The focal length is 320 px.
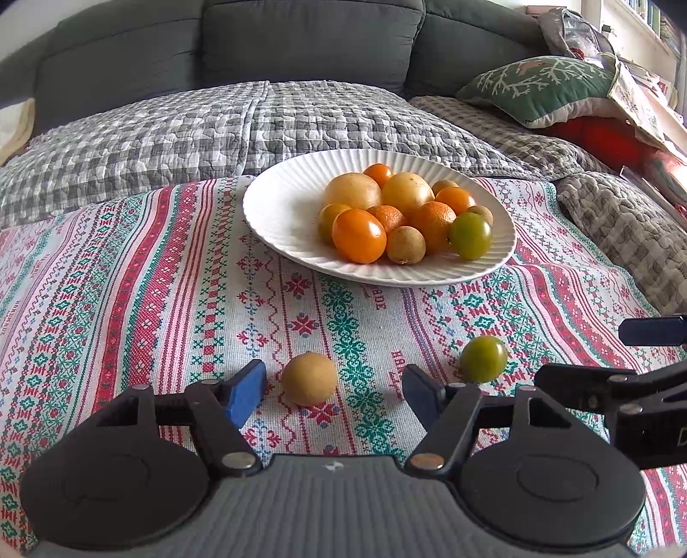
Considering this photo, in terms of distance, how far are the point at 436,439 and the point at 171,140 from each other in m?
0.382

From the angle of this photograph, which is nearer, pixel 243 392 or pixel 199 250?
pixel 243 392

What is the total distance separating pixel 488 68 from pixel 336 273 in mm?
929

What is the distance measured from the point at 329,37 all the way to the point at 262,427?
85.5cm

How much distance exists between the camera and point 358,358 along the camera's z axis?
0.586 ft

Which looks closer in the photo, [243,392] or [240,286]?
[243,392]

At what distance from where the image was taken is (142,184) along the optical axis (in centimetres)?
30.0

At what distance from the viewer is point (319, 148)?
0.338 meters

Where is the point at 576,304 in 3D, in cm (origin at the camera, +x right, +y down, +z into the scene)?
(20.3, 0.9, 21.2)

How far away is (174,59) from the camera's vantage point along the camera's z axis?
0.604m

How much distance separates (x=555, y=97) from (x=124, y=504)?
0.660 metres

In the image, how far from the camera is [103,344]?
0.164 meters

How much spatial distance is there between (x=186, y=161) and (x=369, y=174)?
7.96 inches

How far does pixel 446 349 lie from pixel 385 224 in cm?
9.0

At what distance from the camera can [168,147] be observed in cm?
30.1

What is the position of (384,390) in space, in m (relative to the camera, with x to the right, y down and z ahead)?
(0.027, 0.052, 0.164)

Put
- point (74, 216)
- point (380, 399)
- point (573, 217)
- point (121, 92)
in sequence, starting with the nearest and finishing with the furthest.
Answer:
point (380, 399) → point (74, 216) → point (573, 217) → point (121, 92)

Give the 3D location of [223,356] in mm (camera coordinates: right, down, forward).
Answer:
(-60, 34, 163)

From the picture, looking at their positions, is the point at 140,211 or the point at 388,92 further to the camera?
the point at 388,92

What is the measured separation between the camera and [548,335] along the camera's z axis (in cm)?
19.2

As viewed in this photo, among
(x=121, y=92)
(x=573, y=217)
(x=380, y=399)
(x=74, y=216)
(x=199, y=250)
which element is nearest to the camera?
(x=380, y=399)

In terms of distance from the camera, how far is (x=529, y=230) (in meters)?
0.290

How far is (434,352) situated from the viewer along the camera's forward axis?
18.2 cm
